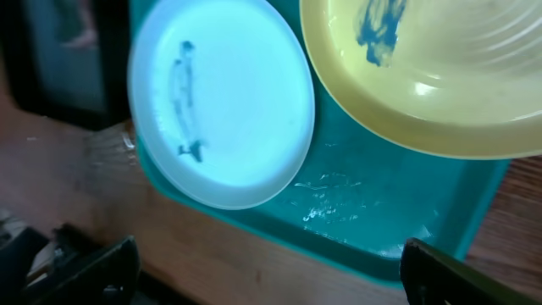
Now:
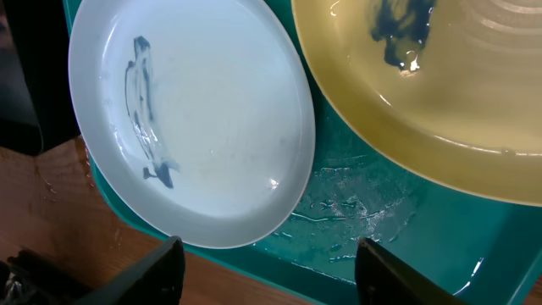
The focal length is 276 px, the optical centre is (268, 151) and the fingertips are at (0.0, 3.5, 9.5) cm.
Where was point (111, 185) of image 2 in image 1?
[153, 158]
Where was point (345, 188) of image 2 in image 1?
[337, 161]
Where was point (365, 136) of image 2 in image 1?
[353, 115]
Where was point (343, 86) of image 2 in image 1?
[335, 78]
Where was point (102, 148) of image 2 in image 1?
[147, 128]
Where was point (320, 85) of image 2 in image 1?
[320, 77]
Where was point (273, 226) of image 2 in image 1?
[278, 189]
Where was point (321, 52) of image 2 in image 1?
[322, 55]
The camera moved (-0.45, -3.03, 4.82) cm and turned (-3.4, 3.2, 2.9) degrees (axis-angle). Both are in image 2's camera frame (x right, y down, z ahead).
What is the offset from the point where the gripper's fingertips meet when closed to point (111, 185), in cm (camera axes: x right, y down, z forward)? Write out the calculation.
Match in image 1: (153, 158)
Lens distortion: small
Corrected for the turn = (153, 158) rotated by (3.4, -3.2, -2.9) degrees = (135, 148)
Disparity in y = 148 - 185 = -37 px
Pixels from centre = 148 - 151 = -3 px
Depth = (focal length * move down - pixels from centre * move ahead) / disparity = (276 * (-3.03) - (-3) * 4.82) / (-37) = (-836.28 - (-14.46)) / (-37) = -821.82 / (-37) = 22.2 cm
Right of the camera ~ -12.8 cm
Down from the camera ~ 2.7 cm
Offset = (right, down, depth) - fingertips = (-12.8, 2.7, 22.2) - (0.0, 3.5, 9.5) = (-12.8, -0.8, 12.7) cm
Between the fingers? no
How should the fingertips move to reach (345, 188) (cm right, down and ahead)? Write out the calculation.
Match in image 1: (337, 161)
Lens distortion: small
Corrected for the turn = (337, 161) rotated by (3.4, -3.2, -2.9) degrees = (321, 142)
Disparity in y = 142 - 188 = -46 px
Pixels from centre = 142 - 151 = -9 px
Depth = (focal length * move down - pixels from centre * move ahead) / disparity = (276 * (-3.03) - (-9) * 4.82) / (-46) = (-836.28 - (-43.38)) / (-46) = -792.9 / (-46) = 17.2 cm
Right of the camera = (x - centre x) * depth / focal length = (345 - 268) * 17.2 / 276 = 4.8 cm
Down from the camera = (y - centre y) * depth / focal length = (188 - 151) * 17.2 / 276 = 2.3 cm
Offset = (right, down, depth) - fingertips = (4.8, 2.3, 17.2) - (0.0, 3.5, 9.5) = (4.8, -1.2, 7.7) cm
Between the fingers? no
